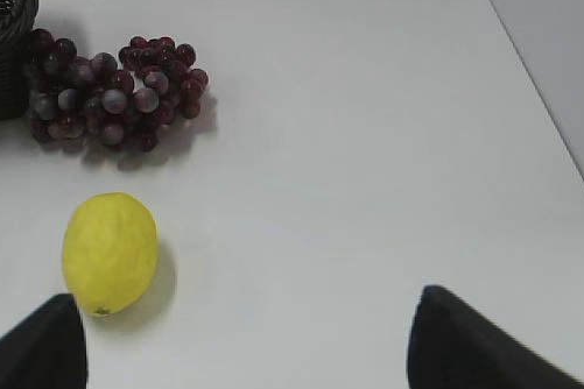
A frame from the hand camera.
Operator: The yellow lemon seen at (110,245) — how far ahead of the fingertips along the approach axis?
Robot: 201 mm.
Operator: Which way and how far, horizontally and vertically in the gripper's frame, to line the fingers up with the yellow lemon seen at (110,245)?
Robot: 79 mm left / 80 mm down.
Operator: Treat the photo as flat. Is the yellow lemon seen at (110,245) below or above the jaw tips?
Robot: Above.
